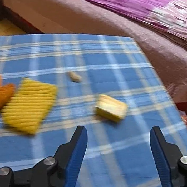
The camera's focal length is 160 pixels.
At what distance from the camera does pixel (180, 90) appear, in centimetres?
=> Around 63 cm.
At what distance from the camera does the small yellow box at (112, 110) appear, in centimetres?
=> Around 22 cm.
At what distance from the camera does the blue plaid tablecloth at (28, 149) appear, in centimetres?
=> Around 18 cm.
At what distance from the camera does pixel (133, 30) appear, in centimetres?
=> Around 66 cm.
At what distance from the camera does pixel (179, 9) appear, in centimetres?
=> Around 88 cm.
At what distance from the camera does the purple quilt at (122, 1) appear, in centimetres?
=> Around 72 cm.
